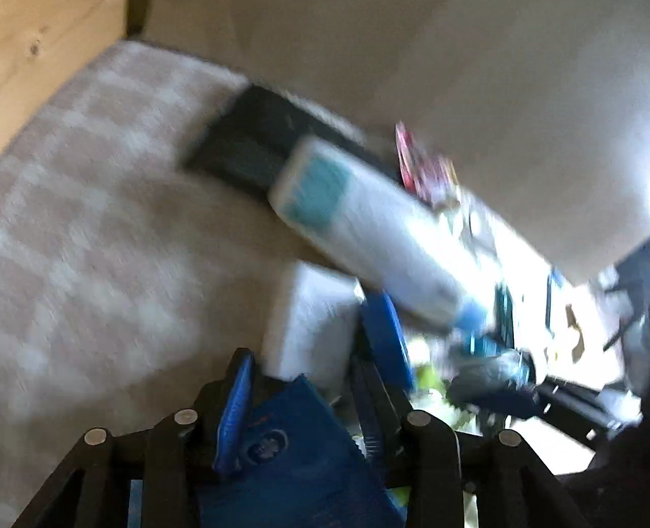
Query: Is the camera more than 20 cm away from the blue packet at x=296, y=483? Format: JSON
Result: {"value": false}
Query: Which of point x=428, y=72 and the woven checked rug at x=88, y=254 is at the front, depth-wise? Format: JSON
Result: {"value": "woven checked rug at x=88, y=254"}
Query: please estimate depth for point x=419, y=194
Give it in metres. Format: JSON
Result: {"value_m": 0.190}
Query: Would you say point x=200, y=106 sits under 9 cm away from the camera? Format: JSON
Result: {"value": false}
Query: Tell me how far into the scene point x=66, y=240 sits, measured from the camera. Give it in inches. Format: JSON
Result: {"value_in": 3.9}
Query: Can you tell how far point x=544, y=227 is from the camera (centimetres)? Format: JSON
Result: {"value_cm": 24.5}
